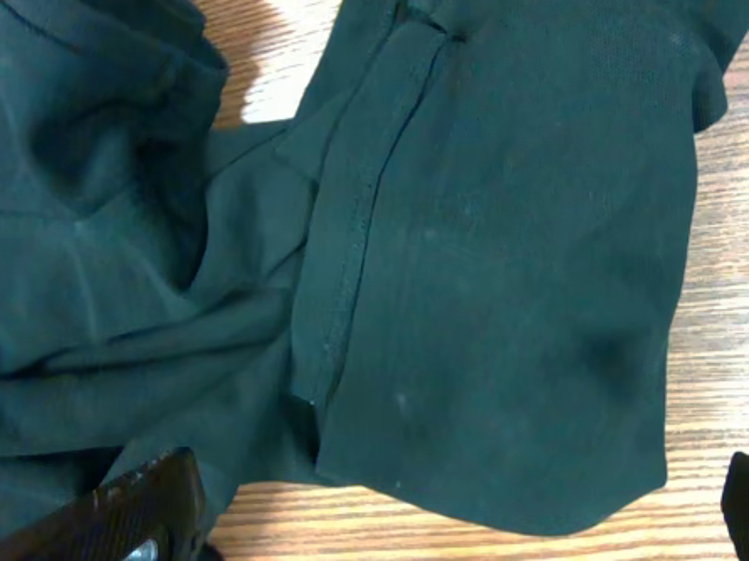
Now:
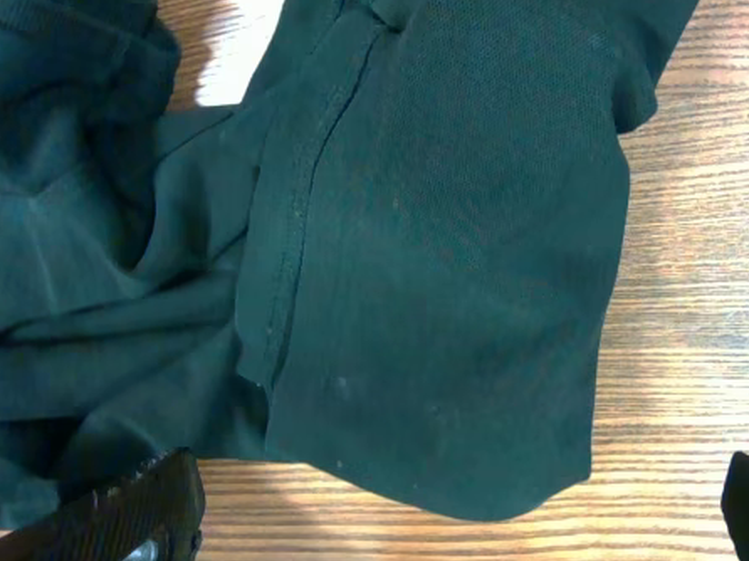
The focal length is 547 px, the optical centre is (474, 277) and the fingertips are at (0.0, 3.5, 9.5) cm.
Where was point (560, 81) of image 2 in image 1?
[641, 81]
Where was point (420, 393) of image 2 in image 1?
[484, 405]
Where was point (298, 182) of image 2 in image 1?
[361, 193]
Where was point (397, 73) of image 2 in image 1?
[465, 80]
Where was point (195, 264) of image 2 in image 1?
[248, 283]
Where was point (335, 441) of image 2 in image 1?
[391, 460]
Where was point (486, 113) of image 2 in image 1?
[563, 116]
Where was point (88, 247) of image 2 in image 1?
[138, 269]
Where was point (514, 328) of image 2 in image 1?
[585, 333]
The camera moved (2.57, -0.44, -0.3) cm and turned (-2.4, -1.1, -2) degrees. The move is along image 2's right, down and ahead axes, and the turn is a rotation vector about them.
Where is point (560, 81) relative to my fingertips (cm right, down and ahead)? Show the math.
In image 1: (641, 81)
Lens distortion: small
Corrected for the turn = (641, 81) rotated by (2.4, 1.1, 2) degrees = (663, 60)
Parallax in x = 663 - 560 = 103 px
Pixels from centre = 663 - 474 = 189 px
Depth = (focal length × move right - pixels from centre × move ahead) / parallax = (547 × 2.57 - 189 × (-0.3)) / 103 = (1405.79 - (-56.7)) / 103 = 1462.49 / 103 = 14.2 cm
Right of the camera = (x - centre x) × depth / focal length = (560 - 474) × 14.2 / 547 = 2.2 cm
Down from the camera = (y - centre y) × depth / focal length = (81 - 277) × 14.2 / 547 = -5.1 cm
Offset = (right, down, depth) - fingertips = (2.2, -5.1, 14.2) - (0.0, 3.5, 9.5) = (2.2, -8.6, 4.7) cm
Would the fingertips close on that exact spot? no
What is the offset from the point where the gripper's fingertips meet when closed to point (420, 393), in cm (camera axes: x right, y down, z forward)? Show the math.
In image 1: (484, 405)
Lens distortion: small
Corrected for the turn = (484, 405) rotated by (2.4, 1.1, 2) degrees = (490, 382)
Parallax in x = 490 - 420 = 70 px
Pixels from centre = 490 - 474 = 16 px
Depth = (focal length × move right - pixels from centre × move ahead) / parallax = (547 × 2.57 - 16 × (-0.3)) / 70 = (1405.79 - (-4.8)) / 70 = 1410.59 / 70 = 20.2 cm
Right of the camera = (x - centre x) × depth / focal length = (420 - 474) × 20.2 / 547 = -2.0 cm
Down from the camera = (y - centre y) × depth / focal length = (393 - 277) × 20.2 / 547 = 4.3 cm
Offset = (right, down, depth) - fingertips = (-2.0, 4.3, 20.2) - (0.0, 3.5, 9.5) = (-2.0, 0.8, 10.7) cm
Would the fingertips close on that exact spot? no
